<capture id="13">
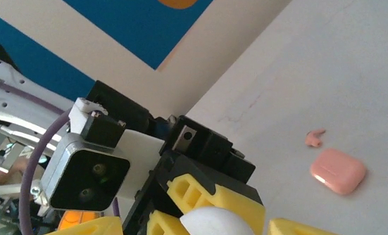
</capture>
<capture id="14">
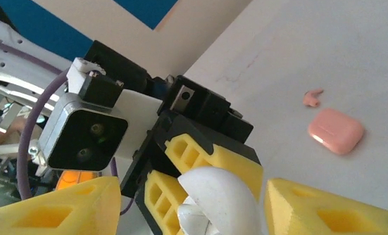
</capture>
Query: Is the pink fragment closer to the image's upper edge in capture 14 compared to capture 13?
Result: yes
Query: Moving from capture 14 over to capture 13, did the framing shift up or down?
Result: up
